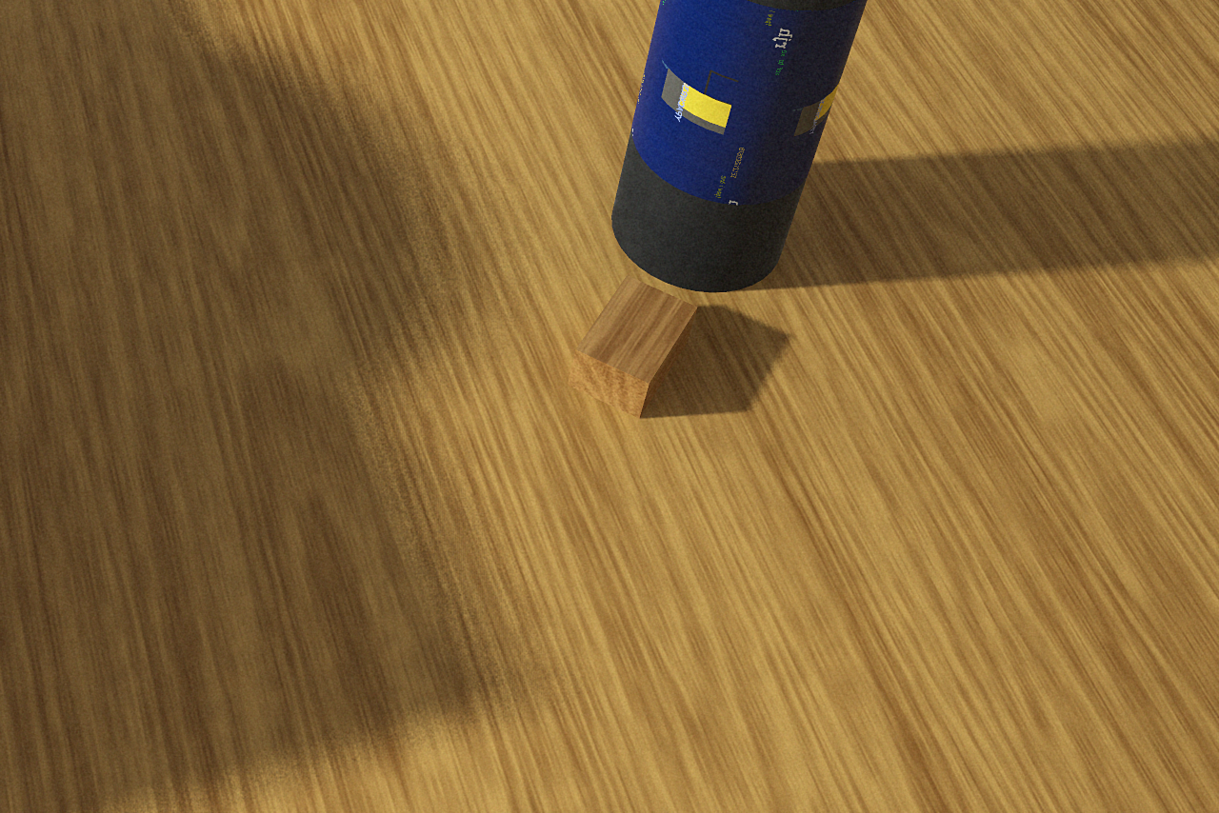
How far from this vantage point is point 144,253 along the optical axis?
543 millimetres

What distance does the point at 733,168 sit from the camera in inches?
20.98

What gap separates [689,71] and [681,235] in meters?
0.062

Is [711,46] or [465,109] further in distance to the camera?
[465,109]

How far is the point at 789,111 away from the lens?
1.703 feet

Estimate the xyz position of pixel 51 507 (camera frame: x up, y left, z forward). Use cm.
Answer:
(-2.8, 15.4, 47.6)

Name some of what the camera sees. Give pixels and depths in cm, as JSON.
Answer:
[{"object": "block", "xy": [631, 347], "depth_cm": 53.0}]

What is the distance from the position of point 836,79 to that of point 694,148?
0.156ft

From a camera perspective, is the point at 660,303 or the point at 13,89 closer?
the point at 660,303

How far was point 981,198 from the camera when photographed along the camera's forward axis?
2.069 feet

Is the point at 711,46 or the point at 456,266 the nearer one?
the point at 711,46

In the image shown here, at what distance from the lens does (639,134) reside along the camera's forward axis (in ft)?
1.804

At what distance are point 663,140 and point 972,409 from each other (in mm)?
133

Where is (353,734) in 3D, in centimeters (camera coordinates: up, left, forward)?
(-8.5, 6.6, 44.6)

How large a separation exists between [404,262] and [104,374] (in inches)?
4.09

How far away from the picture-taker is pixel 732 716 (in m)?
0.469

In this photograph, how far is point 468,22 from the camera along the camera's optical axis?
64.7 centimetres

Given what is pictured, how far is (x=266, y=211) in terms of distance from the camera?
565 mm
